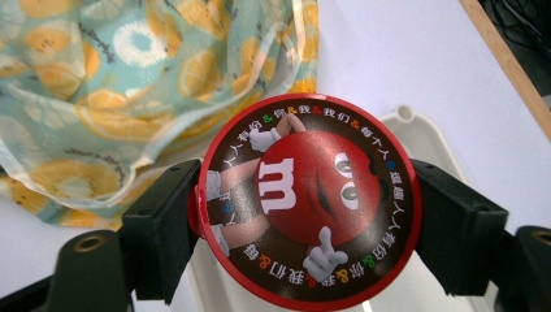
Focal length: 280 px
How far back from the lens is pixel 293,56?
(A) 23.4 cm
(B) 13.9 cm

(A) 23.4 cm

Is pixel 463,190 or pixel 443,87 the nearer one?
(A) pixel 463,190
(B) pixel 443,87

(A) pixel 463,190

Guess how far the red round tin at 309,202 is from the lens.
(A) 8.0 cm
(B) 11.7 cm
(C) 17.2 cm

(A) 8.0 cm

